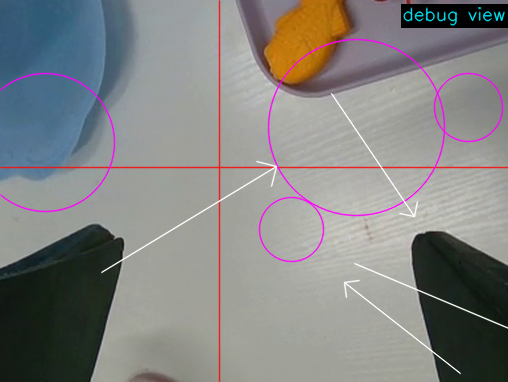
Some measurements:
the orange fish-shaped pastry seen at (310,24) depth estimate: 26 centimeters
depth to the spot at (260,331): 37 centimeters
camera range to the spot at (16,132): 41 centimeters
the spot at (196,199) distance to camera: 36 centimeters
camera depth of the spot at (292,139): 31 centimeters
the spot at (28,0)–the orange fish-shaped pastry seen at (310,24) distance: 22 centimeters
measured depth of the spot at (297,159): 31 centimeters
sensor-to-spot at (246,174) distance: 33 centimeters
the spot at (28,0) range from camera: 36 centimeters
